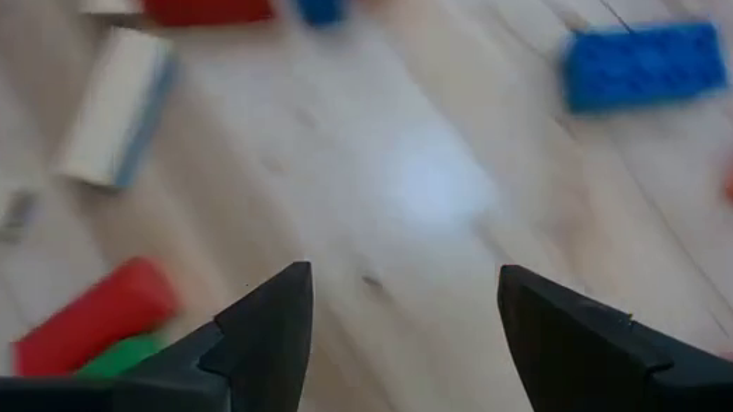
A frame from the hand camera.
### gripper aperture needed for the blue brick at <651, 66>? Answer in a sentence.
The physical width of the blue brick at <651, 66> comes out to 3.3 cm.

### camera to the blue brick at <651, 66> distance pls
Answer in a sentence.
The blue brick at <651, 66> has a depth from the camera of 19.8 cm.

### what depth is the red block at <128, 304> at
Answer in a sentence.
The red block at <128, 304> sits 18.8 cm from the camera.

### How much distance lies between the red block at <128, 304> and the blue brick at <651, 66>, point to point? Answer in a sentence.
Measured in 3D, the distance from the red block at <128, 304> to the blue brick at <651, 66> is 24.6 cm.

